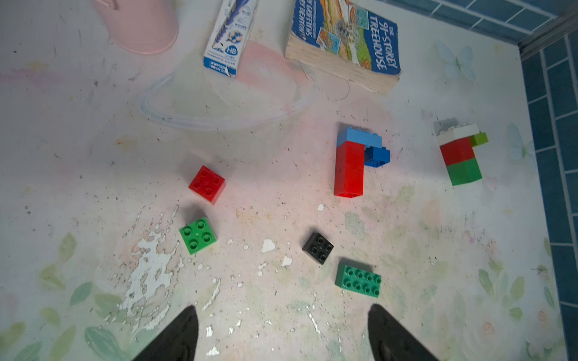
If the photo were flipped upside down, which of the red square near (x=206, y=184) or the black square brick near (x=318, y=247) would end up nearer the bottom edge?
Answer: the red square
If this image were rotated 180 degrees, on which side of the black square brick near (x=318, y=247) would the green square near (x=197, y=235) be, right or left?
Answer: right
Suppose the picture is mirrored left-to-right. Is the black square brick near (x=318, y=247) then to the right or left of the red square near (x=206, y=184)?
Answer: left
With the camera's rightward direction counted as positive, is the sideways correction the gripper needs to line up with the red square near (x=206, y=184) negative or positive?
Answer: negative
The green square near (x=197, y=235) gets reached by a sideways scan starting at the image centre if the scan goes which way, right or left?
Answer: left
